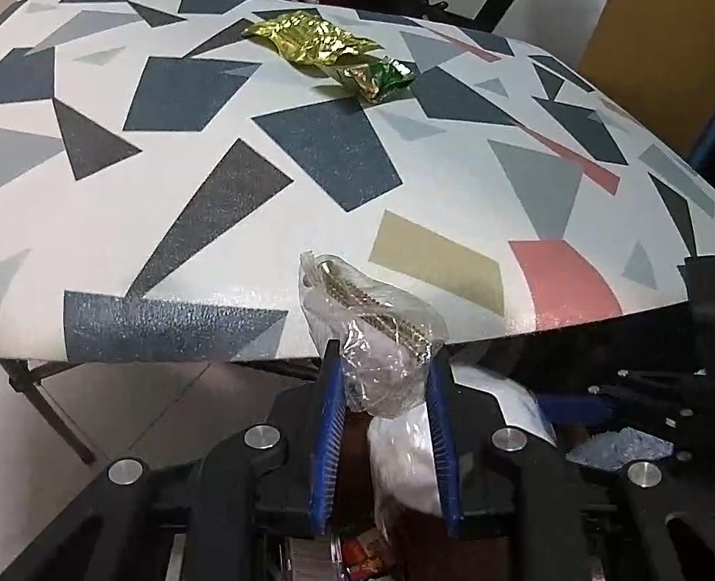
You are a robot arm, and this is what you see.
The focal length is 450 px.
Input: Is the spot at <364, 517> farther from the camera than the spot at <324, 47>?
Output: yes
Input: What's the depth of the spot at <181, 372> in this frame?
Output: 0.704 metres
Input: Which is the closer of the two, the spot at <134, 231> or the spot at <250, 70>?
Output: the spot at <134, 231>
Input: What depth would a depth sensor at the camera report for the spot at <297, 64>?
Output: 0.416 metres
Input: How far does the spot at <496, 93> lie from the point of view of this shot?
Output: 0.478 metres
